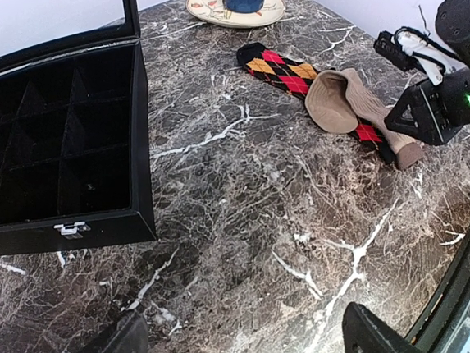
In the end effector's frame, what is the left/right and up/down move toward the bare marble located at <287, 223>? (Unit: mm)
right: 50 mm, down: 86 mm
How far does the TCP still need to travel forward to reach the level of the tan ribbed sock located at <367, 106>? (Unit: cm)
roughly 33.1 cm
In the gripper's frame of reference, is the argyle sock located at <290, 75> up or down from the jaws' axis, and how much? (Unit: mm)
up: 57 mm
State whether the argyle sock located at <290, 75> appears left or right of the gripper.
right
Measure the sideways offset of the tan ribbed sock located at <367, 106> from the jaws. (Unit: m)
right: 0.189 m
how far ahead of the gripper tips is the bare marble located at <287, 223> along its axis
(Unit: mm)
roughly 192 mm
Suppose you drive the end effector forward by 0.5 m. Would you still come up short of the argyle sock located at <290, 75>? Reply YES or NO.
NO
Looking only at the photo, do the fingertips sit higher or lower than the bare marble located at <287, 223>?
lower
